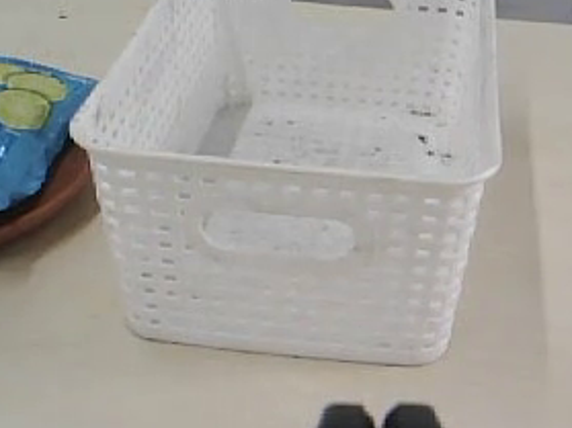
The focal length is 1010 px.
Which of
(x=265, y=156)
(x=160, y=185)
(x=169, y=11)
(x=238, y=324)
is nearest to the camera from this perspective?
(x=160, y=185)

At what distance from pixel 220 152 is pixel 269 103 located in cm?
5.4

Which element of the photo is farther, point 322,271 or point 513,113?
point 513,113

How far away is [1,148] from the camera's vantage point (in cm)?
45.0

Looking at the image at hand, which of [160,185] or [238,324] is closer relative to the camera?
[160,185]

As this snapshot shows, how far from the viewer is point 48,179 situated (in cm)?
47.4

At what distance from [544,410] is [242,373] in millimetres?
113

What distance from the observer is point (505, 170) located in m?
0.505

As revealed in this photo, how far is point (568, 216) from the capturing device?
1.550 ft

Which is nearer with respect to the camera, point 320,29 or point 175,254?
point 175,254

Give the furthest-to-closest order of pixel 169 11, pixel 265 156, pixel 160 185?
pixel 265 156 → pixel 169 11 → pixel 160 185

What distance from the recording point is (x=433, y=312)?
36.2 centimetres

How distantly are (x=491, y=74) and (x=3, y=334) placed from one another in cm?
21.6

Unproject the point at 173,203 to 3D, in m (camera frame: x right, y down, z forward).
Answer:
(-0.038, -0.003, 0.343)

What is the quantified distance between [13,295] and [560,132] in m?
0.296

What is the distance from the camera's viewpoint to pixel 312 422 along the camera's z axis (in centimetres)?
36.2

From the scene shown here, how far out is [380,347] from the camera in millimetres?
379

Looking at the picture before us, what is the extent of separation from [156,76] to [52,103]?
0.073m

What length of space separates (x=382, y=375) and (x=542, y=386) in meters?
0.061

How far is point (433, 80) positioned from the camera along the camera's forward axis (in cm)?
53.0

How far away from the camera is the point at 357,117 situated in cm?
54.1

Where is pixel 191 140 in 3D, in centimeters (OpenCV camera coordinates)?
(-4.5, -3.6, 49.3)

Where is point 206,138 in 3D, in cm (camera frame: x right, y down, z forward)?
(-4.1, -3.9, 52.1)
